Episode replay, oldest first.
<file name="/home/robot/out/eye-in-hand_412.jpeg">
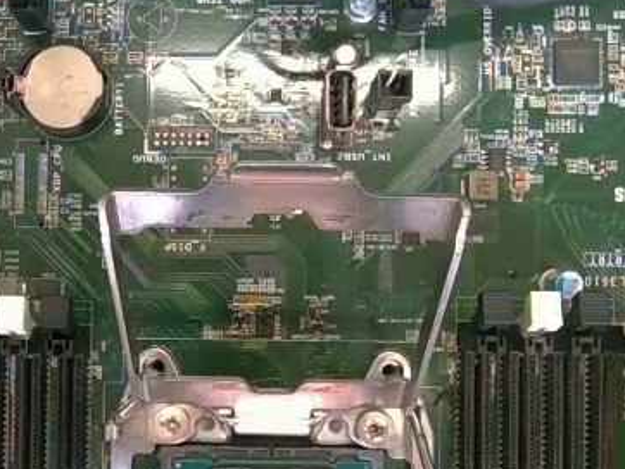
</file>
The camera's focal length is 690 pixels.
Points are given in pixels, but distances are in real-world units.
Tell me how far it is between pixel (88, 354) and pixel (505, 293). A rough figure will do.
about 4 inches

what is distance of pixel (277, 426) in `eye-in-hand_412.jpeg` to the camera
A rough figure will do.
about 6 inches

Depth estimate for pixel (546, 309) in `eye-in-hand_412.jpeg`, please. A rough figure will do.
about 6 inches

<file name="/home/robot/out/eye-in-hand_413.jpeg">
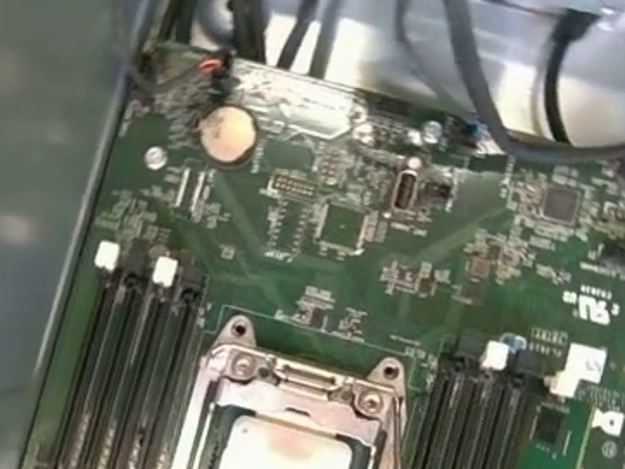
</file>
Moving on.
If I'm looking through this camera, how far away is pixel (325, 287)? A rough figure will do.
about 10 inches

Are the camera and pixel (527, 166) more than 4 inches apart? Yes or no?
yes

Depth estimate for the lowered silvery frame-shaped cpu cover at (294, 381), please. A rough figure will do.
about 9 inches

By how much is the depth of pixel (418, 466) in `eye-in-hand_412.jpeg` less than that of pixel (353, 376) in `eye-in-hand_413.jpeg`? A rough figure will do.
3 inches

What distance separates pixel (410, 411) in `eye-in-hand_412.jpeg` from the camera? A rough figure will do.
about 6 inches

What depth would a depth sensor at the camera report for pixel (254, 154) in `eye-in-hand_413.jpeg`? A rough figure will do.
about 10 inches

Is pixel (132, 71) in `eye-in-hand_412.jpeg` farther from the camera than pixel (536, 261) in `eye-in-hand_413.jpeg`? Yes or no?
no

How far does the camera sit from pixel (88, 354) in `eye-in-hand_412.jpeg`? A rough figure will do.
about 6 inches

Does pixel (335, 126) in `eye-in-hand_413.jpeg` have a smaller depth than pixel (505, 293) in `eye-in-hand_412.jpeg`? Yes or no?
no

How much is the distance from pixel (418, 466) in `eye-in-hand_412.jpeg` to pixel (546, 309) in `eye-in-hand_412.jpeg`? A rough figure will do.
about 2 inches

